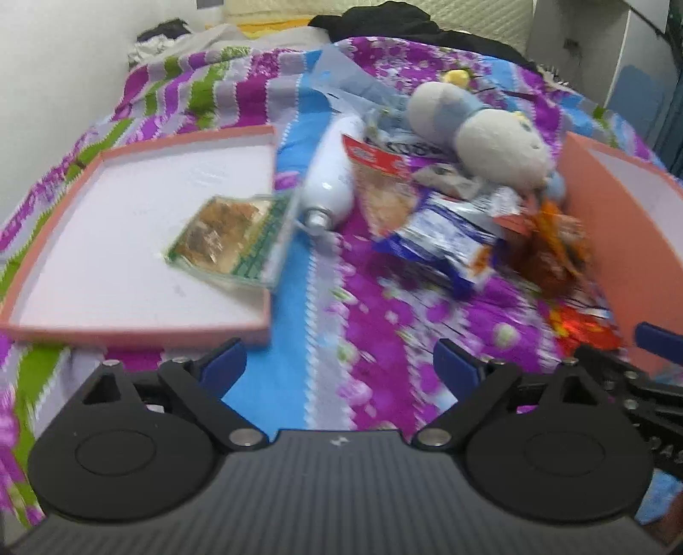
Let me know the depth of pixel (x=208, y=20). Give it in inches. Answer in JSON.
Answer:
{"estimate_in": 54.9}
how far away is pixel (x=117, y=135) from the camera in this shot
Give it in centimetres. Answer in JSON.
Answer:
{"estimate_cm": 49.1}
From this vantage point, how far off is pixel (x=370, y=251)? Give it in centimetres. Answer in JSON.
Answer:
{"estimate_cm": 30.6}
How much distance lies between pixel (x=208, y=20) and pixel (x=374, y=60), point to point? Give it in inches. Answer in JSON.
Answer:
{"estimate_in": 64.9}
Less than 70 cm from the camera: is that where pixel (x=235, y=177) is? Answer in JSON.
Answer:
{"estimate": true}
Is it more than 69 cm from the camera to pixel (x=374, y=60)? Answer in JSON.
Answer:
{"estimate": false}
